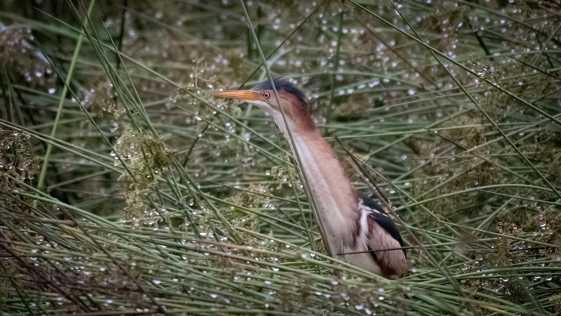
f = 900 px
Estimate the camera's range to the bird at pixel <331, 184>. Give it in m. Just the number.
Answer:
0.804
